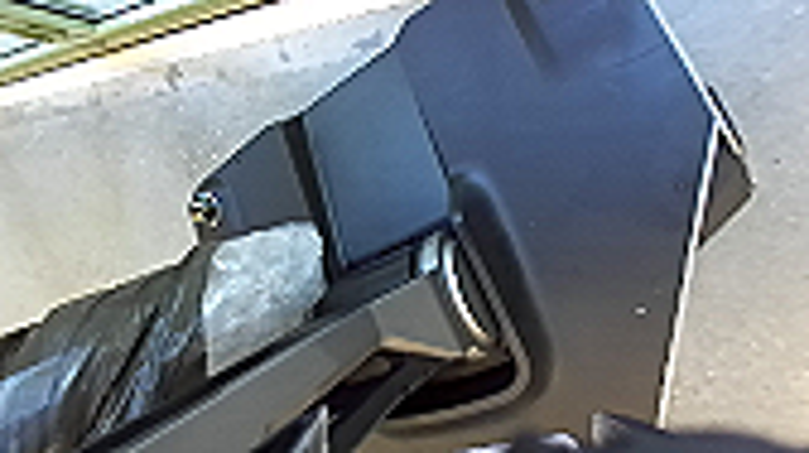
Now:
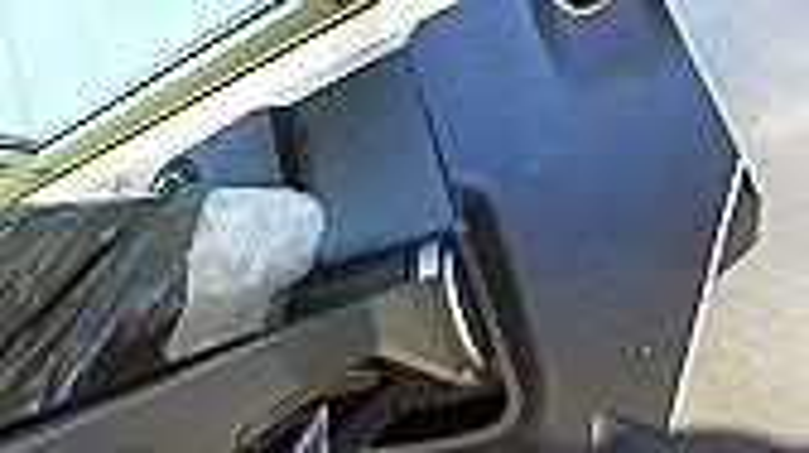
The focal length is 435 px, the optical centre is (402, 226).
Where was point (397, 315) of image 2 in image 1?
[399, 312]
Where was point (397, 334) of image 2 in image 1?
[400, 329]
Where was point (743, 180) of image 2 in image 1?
[719, 143]
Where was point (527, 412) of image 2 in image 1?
[536, 377]
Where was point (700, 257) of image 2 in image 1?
[683, 223]
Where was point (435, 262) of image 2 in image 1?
[435, 256]
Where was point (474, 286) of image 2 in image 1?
[475, 268]
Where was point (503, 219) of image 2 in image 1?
[498, 203]
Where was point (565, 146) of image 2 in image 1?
[549, 128]
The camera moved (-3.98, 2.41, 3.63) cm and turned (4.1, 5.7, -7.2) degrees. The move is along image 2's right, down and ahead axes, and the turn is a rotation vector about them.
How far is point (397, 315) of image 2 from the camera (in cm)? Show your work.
In image 1: (399, 312)
Lens distortion: small
Corrected for the turn = (399, 312) rotated by (-4.1, -5.7, 7.2) degrees = (342, 342)
Shift in x = 342 − 397 = -55 px
Pixels from centre = 342 − 402 = -60 px
Depth = (focal length × move right − pixels from centre × move ahead) ÷ shift = (435 × (-3.98) − (-60) × 3.63) ÷ (-55) = (-1731.3 − (-217.8)) ÷ (-55) = -1513.5 ÷ (-55) = 27.5 cm
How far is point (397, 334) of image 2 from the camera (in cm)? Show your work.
In image 1: (400, 329)
Lens distortion: small
Corrected for the turn = (400, 329) rotated by (-4.1, -5.7, 7.2) degrees = (341, 359)
Shift in x = 341 − 397 = -56 px
Pixels from centre = 341 − 402 = -61 px
Depth = (focal length × move right − pixels from centre × move ahead) ÷ shift = (435 × (-3.98) − (-61) × 3.63) ÷ (-56) = (-1731.3 − (-221.43)) ÷ (-56) = -1509.87 ÷ (-56) = 27.0 cm
